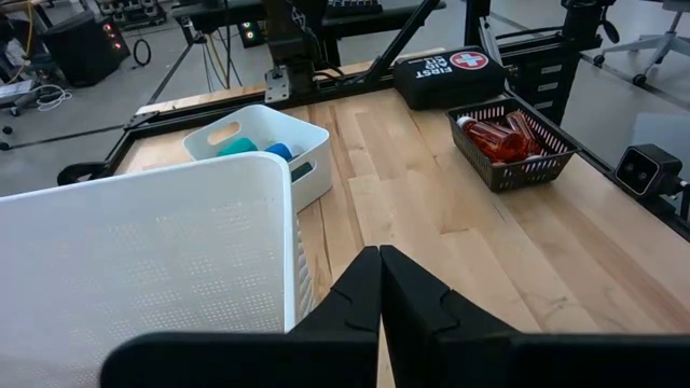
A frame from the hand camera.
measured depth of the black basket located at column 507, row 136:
422 mm
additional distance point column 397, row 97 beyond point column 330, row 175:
220 mm
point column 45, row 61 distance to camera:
4013 mm
